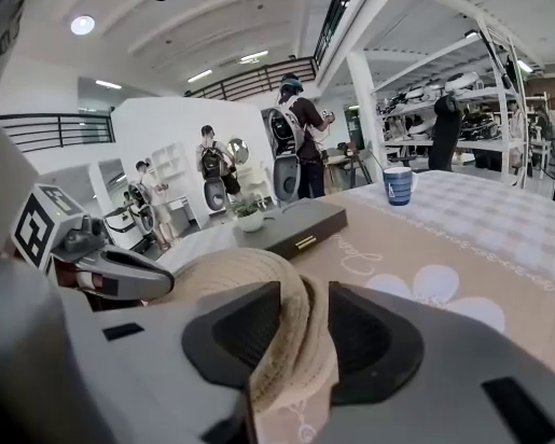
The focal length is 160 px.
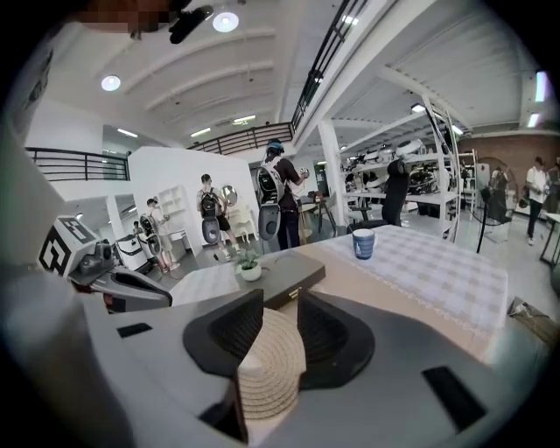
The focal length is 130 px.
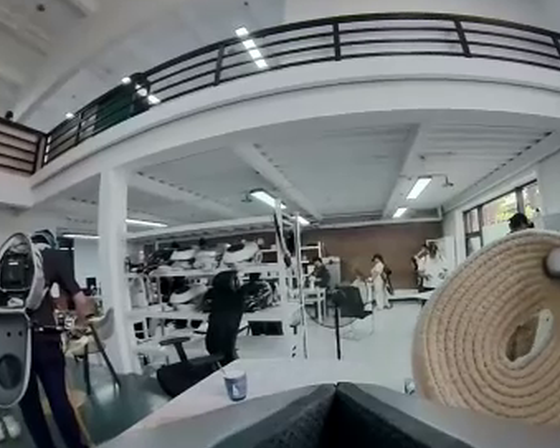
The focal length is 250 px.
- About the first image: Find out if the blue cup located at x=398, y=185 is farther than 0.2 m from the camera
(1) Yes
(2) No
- (1)
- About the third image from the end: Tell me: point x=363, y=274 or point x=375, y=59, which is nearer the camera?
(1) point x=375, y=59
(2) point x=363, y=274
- (2)
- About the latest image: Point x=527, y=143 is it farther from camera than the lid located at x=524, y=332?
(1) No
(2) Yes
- (2)
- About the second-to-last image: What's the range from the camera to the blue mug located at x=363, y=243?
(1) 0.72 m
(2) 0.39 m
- (2)
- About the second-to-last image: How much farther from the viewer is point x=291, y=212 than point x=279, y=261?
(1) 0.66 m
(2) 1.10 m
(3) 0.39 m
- (2)
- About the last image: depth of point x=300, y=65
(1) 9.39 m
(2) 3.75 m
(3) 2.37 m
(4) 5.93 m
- (3)
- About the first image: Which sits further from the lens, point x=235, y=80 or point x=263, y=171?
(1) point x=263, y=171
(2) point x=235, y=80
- (2)
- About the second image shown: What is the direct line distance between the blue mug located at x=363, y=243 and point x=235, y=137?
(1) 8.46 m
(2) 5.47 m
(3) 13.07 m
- (2)
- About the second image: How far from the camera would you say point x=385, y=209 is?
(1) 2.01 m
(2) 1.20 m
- (2)
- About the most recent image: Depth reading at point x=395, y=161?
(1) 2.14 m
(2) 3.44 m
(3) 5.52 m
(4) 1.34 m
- (2)
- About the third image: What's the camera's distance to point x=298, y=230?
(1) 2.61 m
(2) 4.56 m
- (1)
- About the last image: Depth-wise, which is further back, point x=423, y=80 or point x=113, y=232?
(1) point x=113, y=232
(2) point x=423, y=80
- (1)
